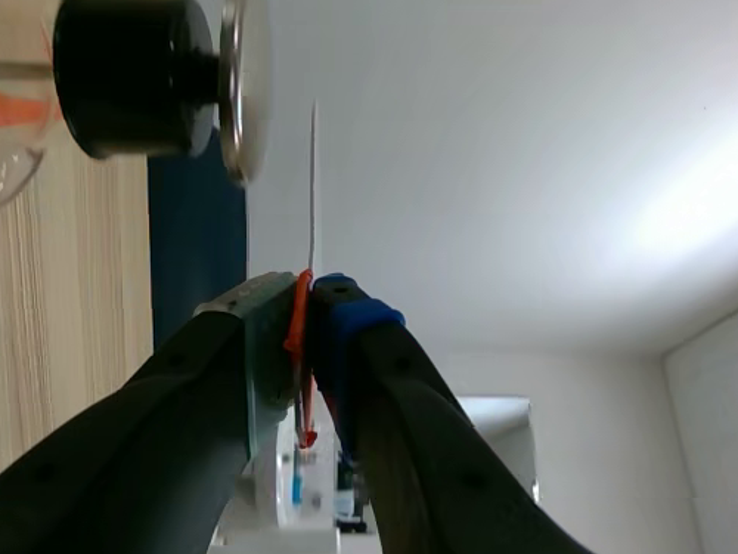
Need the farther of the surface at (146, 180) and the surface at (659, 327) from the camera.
Between the surface at (146, 180) and the surface at (659, 327), the greater distance from the camera belongs to the surface at (659, 327).
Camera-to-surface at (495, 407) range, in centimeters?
The surface at (495, 407) has a depth from the camera of 272cm.
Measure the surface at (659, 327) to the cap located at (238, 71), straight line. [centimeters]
Measured point to point, the surface at (659, 327) and the cap located at (238, 71) are 267cm apart.
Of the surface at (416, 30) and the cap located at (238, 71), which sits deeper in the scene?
Between the surface at (416, 30) and the cap located at (238, 71), the more distant from the lens is the surface at (416, 30).
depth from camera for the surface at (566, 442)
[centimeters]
The depth at the surface at (566, 442) is 263cm.
